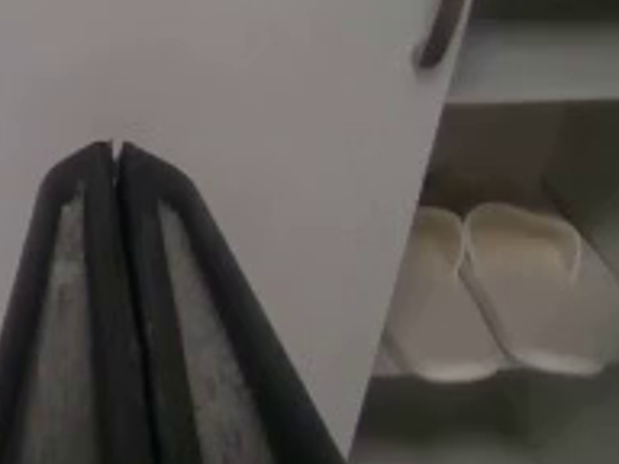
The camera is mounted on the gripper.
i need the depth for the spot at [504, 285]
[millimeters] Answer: Approximately 928 millimeters.
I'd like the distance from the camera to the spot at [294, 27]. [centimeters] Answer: Approximately 54.0 centimeters.
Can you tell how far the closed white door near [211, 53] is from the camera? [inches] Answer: That's 21.0 inches.
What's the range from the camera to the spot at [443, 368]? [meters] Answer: Somewhere near 0.832 meters.
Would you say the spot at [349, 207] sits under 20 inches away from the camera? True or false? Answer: false
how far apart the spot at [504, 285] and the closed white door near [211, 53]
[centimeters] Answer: Close to 46.2 centimeters.
